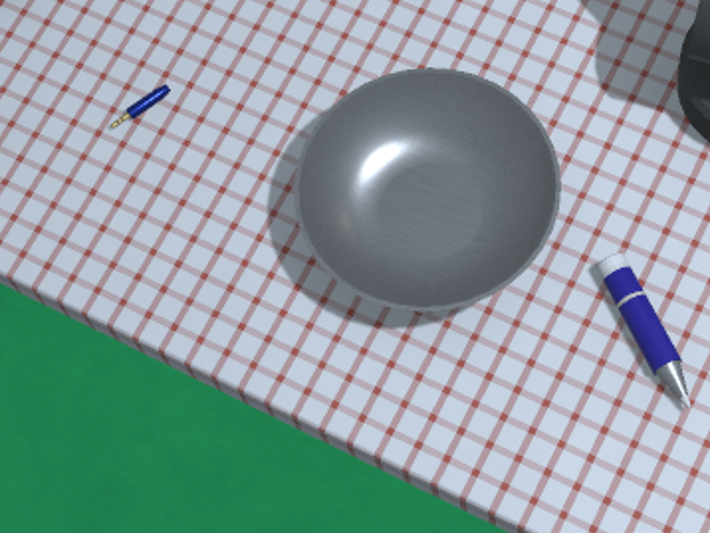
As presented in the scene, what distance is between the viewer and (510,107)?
1122mm

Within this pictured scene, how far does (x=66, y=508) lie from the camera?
187.1 cm

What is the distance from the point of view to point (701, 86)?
3.660 ft

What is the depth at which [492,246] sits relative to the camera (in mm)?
1121

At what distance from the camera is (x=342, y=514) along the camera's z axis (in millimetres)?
1842

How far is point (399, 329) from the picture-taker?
3.651ft

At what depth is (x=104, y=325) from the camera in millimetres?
1138

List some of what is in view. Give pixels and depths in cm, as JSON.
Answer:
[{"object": "marker", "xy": [643, 323], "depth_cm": 108.0}, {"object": "bowl", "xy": [427, 189], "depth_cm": 114.1}]
